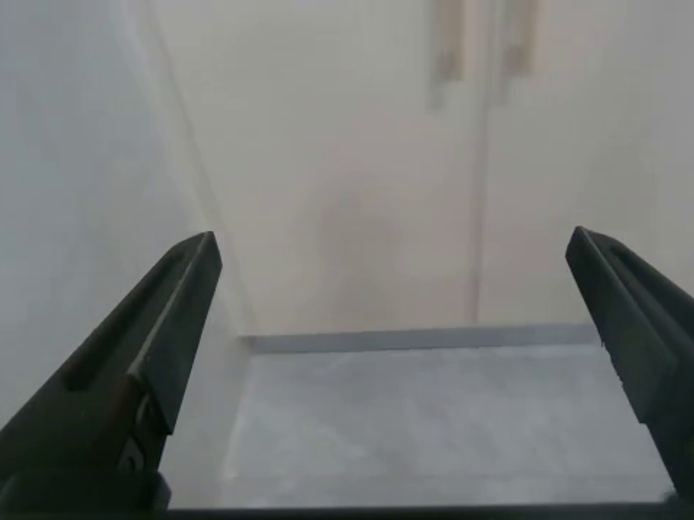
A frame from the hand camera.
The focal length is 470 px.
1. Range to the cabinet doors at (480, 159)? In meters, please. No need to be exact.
Around 0.67 m.
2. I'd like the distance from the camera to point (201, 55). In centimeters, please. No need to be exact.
Around 61 cm.
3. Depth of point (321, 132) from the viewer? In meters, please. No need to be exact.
That's 0.66 m.
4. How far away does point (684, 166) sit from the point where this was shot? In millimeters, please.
The depth is 664 mm.
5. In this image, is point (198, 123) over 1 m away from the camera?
No
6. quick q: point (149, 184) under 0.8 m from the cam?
Yes
